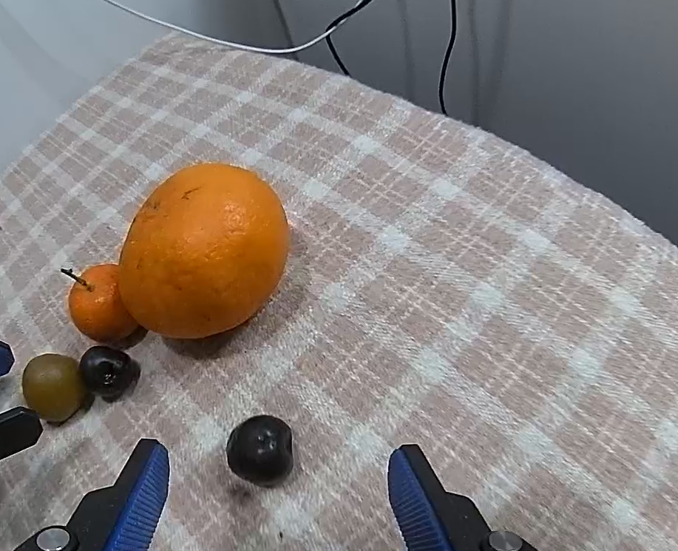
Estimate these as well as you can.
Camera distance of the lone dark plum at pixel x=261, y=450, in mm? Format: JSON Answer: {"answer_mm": 144}
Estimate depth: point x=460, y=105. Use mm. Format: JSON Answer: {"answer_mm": 412}
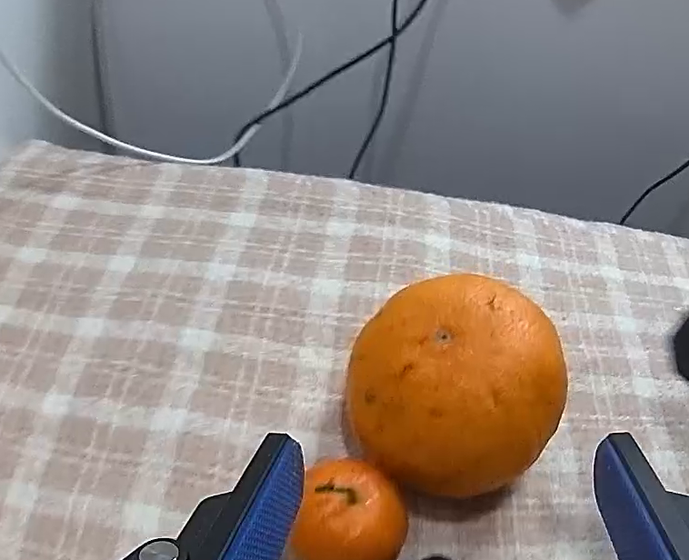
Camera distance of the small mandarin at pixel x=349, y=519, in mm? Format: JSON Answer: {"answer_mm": 146}
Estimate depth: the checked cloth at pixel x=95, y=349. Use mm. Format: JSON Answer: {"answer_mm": 209}
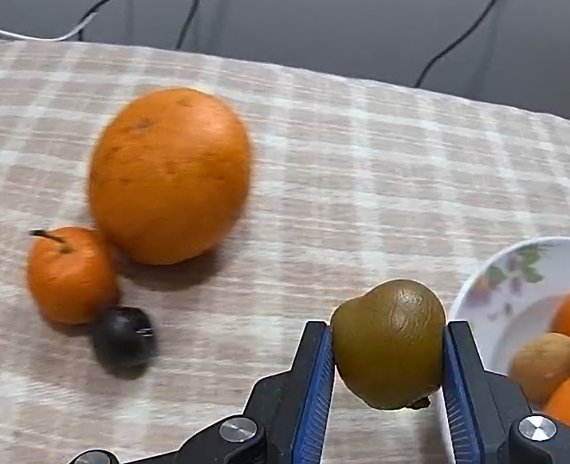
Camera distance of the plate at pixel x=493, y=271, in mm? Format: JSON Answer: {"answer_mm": 190}
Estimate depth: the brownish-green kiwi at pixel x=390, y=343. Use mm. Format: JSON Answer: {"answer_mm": 109}
